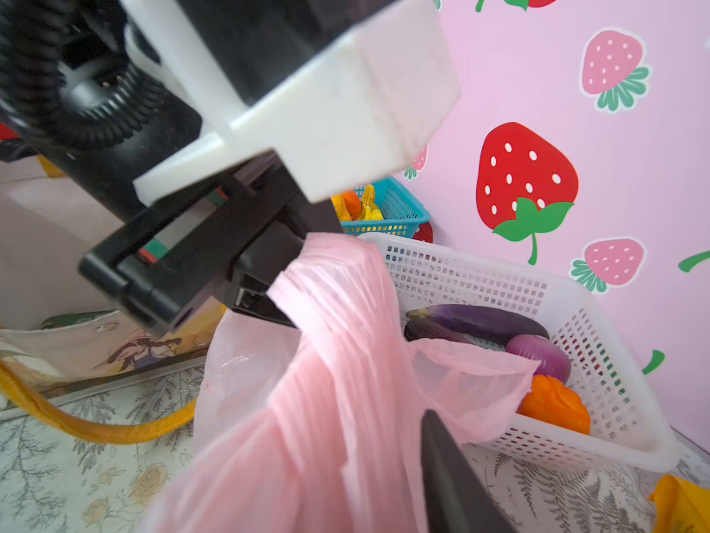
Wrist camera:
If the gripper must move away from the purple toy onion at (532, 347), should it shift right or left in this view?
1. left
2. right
1.

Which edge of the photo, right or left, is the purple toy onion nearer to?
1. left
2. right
2.

